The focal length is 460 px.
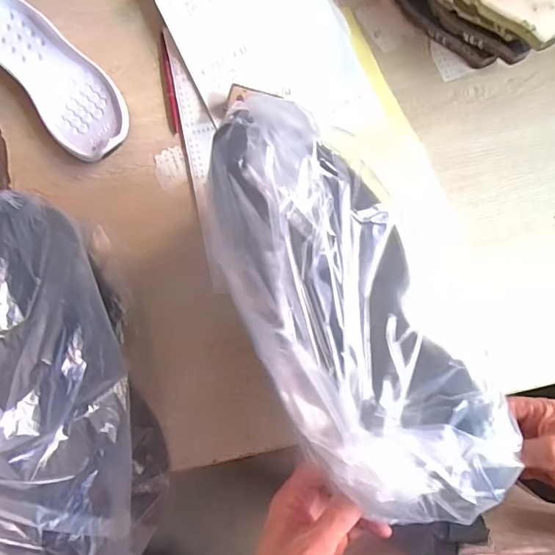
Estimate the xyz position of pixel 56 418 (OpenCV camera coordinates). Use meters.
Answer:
(-0.139, 0.088, 0.289)

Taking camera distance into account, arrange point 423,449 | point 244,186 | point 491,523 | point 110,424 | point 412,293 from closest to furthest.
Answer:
1. point 423,449
2. point 244,186
3. point 110,424
4. point 491,523
5. point 412,293

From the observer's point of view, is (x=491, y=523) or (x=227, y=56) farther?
(x=227, y=56)

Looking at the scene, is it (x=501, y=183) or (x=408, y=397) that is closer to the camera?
(x=408, y=397)

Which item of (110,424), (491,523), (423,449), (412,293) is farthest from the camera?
(412,293)

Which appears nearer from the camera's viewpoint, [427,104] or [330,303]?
[330,303]

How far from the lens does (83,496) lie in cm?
30.5

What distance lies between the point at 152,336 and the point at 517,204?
0.457 meters

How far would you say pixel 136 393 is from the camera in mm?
497

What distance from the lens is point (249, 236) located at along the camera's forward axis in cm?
28.3

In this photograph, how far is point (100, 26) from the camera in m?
0.609

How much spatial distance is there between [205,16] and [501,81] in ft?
1.274

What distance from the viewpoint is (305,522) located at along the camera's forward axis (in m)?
0.338

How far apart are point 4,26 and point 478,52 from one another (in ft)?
1.980

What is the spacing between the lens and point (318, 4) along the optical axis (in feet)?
1.943

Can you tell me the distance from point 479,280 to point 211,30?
0.455m

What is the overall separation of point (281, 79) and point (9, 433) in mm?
487

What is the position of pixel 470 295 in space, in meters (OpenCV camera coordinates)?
(0.226, 0.021, 0.539)

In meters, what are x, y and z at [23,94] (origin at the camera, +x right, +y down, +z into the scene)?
(-0.320, -0.231, 0.583)

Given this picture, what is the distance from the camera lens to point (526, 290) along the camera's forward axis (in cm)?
54.1

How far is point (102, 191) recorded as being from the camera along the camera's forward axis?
1.884 feet

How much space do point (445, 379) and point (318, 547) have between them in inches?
5.80

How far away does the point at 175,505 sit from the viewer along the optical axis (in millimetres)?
1142
